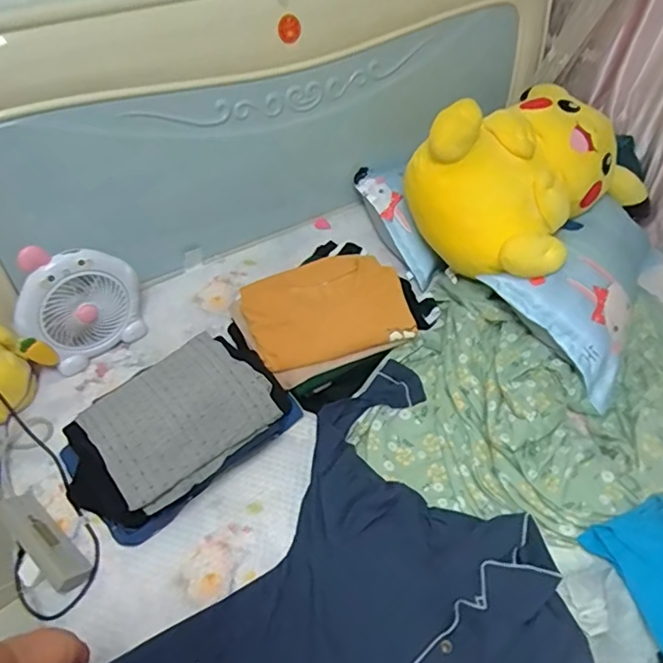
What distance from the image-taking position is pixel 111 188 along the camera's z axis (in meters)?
1.312

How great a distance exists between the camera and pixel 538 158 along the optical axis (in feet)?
4.397

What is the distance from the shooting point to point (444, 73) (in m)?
1.524

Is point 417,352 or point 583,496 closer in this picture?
point 583,496

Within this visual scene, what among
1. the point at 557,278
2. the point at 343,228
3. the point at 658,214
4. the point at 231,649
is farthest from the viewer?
the point at 658,214

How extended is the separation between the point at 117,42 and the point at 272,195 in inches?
26.03

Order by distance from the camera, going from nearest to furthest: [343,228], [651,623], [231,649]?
[231,649]
[651,623]
[343,228]

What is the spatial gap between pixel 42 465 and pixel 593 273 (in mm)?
1315

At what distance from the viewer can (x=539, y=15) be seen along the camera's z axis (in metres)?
1.755

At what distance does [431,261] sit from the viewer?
1504mm

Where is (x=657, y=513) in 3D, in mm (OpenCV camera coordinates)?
(641, 357, 1082)

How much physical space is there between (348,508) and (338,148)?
987mm

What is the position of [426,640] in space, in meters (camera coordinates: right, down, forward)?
(0.163, 0.531, 0.954)

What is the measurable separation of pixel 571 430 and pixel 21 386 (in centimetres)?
120.9

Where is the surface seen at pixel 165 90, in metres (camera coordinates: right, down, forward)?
(-0.356, -0.515, 1.141)

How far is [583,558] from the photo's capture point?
1.055m

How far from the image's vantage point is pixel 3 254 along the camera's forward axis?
4.189 feet

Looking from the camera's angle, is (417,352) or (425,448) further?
(417,352)

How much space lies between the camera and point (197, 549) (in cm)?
105.1

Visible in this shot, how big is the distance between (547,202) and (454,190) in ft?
0.863

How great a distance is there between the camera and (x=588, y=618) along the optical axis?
978mm

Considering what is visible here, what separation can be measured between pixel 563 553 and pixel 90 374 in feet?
3.546
